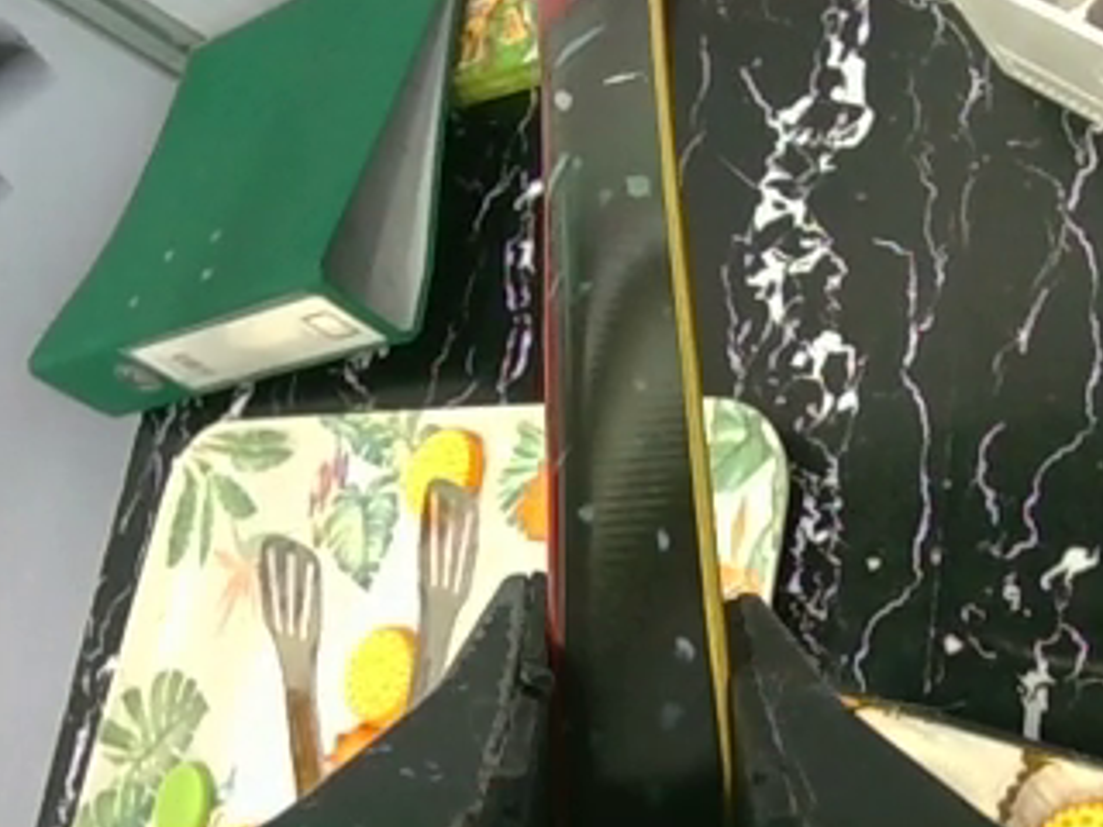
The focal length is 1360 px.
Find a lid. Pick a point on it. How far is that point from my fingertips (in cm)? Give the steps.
Where the fingertips would meet: pixel (645, 621), depth ≈ 14.9 cm
Lid: pixel (635, 294), depth ≈ 12.9 cm
Ahead = object depth - fingertip depth = 12.9 - 14.9 = -2.0 cm
Right of the fingertips ≈ -0.1 cm
Down from the fingertips ≈ -3.4 cm
Distance = √(ahead² + right² + down²) = √((-2.0)² + (-0.1)² + (-3.4)²) = 3.9 cm
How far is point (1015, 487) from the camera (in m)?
0.516
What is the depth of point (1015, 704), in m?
0.489
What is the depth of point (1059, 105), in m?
0.558
